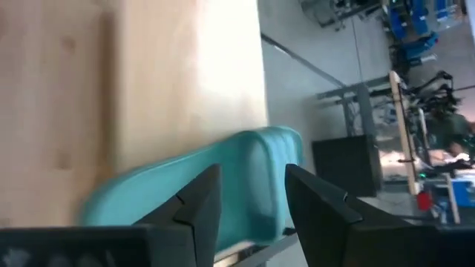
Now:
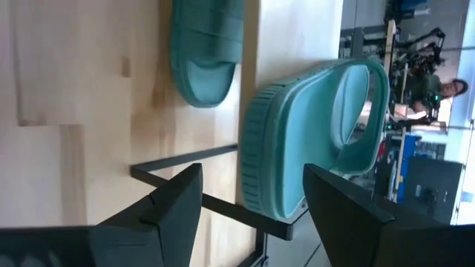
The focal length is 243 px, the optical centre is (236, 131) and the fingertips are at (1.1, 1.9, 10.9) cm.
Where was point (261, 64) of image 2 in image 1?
[132, 147]
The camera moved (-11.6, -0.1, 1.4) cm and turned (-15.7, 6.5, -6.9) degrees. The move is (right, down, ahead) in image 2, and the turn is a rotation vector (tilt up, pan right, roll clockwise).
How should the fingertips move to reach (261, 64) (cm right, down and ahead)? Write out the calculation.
In image 1: (132, 147)
Lens distortion: small
With the camera's turn undone = (132, 147) rotated by (15.7, -6.5, 6.9) degrees = (97, 63)
Parallax in x = 97 − 261 = -164 px
Pixels from centre = 97 − 236 = -139 px
Depth = (focal length × move right − pixels from centre × move ahead) ÷ parallax = (243 × (-11.6) − (-139) × 1.4) ÷ (-164) = (-2818.8 − (-194.6)) ÷ (-164) = -2624.2 ÷ (-164) = 16.0 cm
Right of the camera = (x − centre x) × depth ÷ focal length = (261 − 236) × 16.0 ÷ 243 = 1.6 cm
Down from the camera = (y − centre y) × depth ÷ focal length = (64 − 131) × 16.0 ÷ 243 = -4.4 cm
From the fingertips = (right, down, depth) − fingertips = (1.6, -4.4, 16.0) − (1.1, 1.9, 10.9) = (0.5, -6.3, 5.1) cm
Would closing now pinch that exact spot? no
